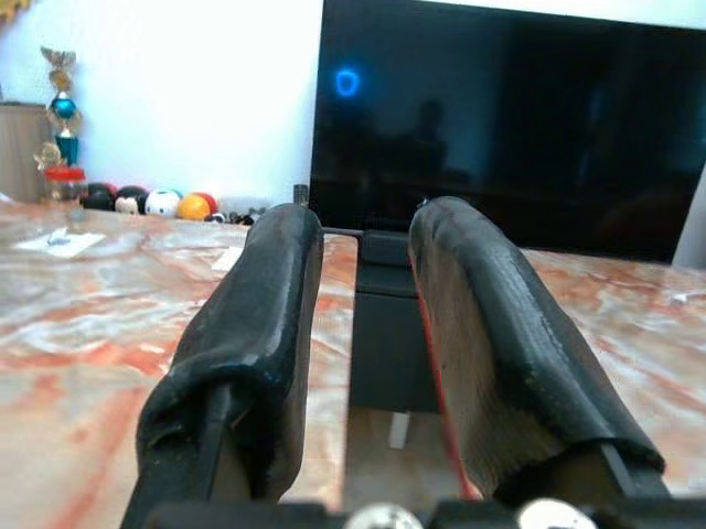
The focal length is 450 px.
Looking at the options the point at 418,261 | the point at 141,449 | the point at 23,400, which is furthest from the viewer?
the point at 23,400

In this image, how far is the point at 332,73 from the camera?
1.172 m

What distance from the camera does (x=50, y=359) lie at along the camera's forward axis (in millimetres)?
392

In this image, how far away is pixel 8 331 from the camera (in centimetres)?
43.0

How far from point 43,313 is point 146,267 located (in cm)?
16.8

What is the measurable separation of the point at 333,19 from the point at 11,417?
3.649ft

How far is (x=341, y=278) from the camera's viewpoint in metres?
0.660

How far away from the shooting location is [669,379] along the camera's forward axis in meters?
0.444

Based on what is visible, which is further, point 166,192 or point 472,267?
point 166,192

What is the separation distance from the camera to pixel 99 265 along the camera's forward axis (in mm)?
619

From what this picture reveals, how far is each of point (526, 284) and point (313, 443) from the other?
29.6 centimetres

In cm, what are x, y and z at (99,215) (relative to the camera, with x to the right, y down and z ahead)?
(-49.6, -8.8, 87.4)

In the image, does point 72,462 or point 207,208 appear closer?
point 72,462

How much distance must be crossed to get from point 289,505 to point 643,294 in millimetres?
817

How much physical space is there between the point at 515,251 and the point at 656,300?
772 mm

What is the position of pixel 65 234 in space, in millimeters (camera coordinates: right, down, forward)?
(-477, -42, 738)

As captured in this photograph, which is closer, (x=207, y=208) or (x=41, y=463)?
(x=41, y=463)

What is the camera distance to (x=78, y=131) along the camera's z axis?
4.622ft

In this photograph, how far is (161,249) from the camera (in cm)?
70.7

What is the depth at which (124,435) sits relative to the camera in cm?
31.2

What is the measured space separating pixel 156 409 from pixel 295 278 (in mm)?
27

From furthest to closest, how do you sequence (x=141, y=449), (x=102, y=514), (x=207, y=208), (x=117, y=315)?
(x=207, y=208) > (x=117, y=315) > (x=102, y=514) > (x=141, y=449)

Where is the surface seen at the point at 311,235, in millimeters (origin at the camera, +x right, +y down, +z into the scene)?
(-7, -4, 82)
